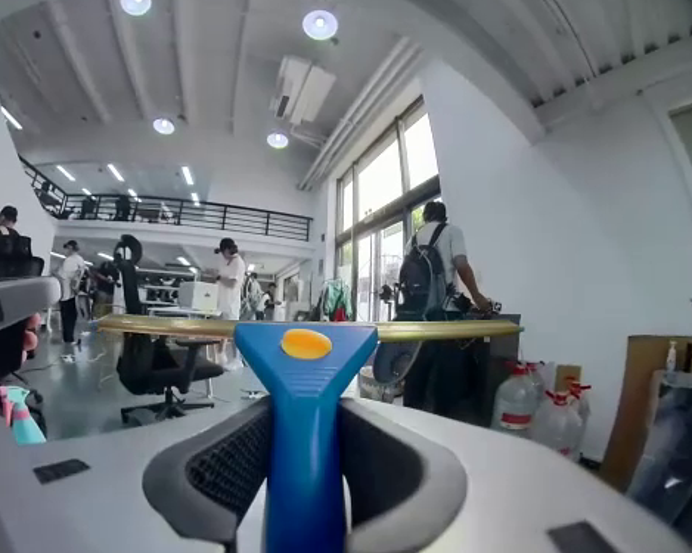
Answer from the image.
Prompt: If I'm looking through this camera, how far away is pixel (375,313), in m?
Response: Pixel (375,313) sits about 4.35 m away.

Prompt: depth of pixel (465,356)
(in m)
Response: Pixel (465,356) sits about 1.55 m away.

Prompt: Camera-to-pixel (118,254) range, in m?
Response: 0.83 m.

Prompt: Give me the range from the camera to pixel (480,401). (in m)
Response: I'd say 1.38 m.

